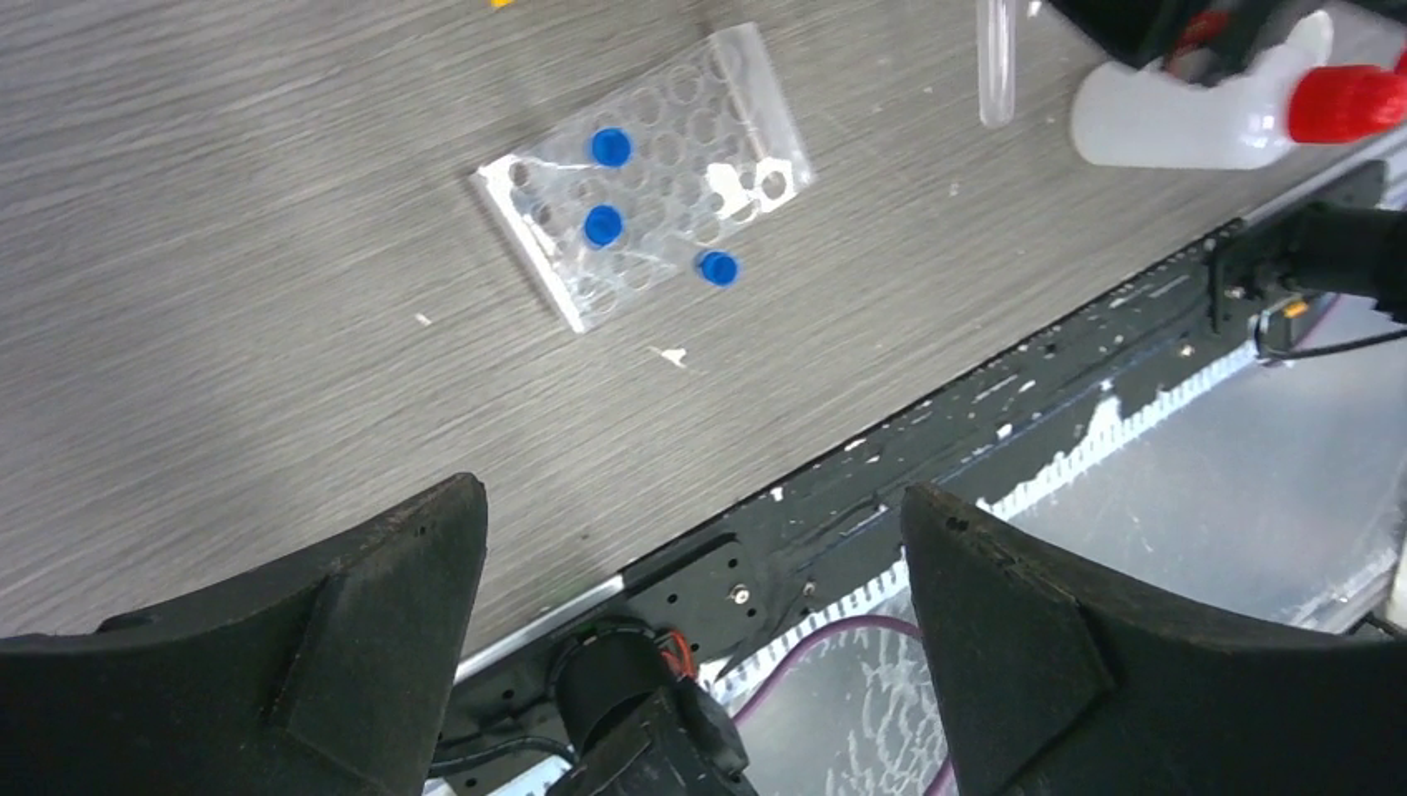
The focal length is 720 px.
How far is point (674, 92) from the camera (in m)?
0.32
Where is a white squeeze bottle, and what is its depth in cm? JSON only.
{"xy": [1150, 123], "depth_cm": 38.5}
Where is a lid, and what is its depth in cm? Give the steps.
Location: (1351, 98)
Edges: (1347, 65), (1347, 141)
Span in pixels = 141 - 65 = 76 px
Actual span ≈ 3.3 cm
Distance = focal length * actual span / span in pixels = 720 * 3.3 / 76 = 31.3 cm
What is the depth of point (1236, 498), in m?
0.65
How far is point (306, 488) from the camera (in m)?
0.31
